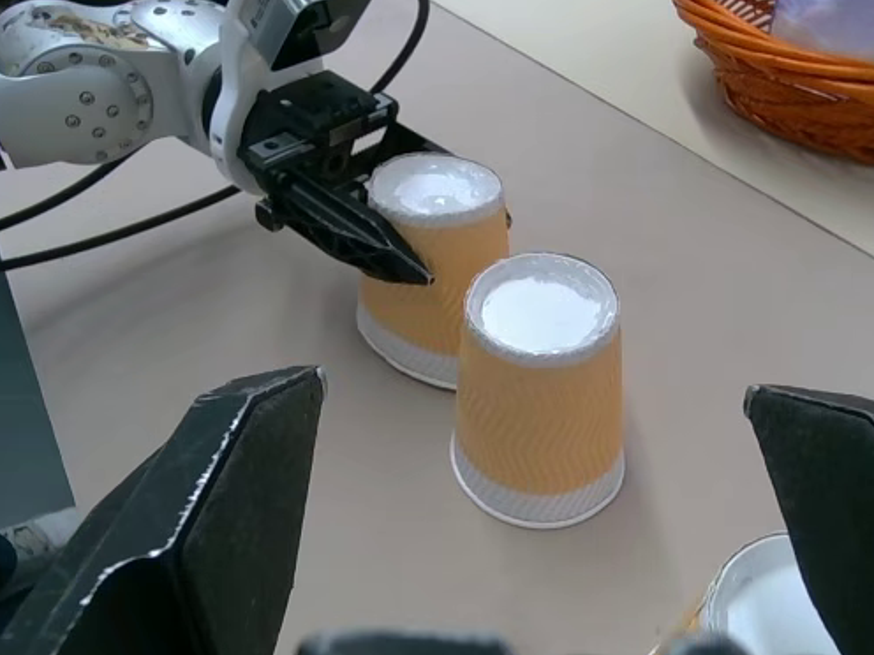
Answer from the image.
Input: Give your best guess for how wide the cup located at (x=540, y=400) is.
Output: 5.7 centimeters
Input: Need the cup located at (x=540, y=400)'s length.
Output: 10.3 centimeters
